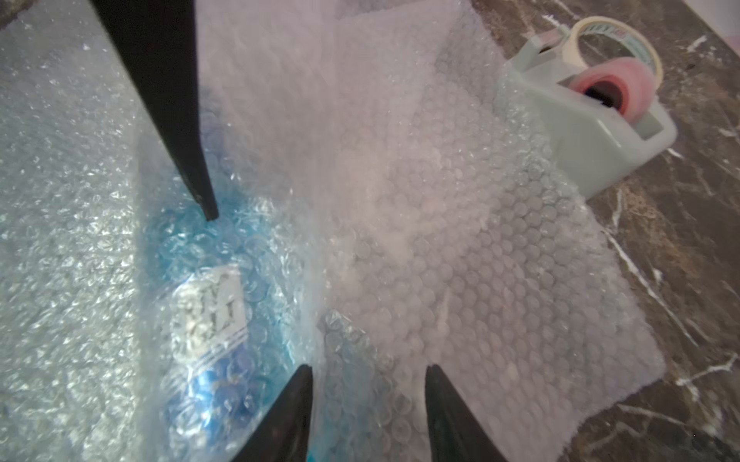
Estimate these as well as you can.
With respect to the gripper tips, the lateral displacement of the tape roll @ (618, 82) is 0.157 m to the right.
The tape roll @ (618, 82) is at a depth of 0.163 m.
In the eye-in-hand camera, the up/down gap between the gripper's aim and the tape roll @ (618, 82) is 0.094 m up.
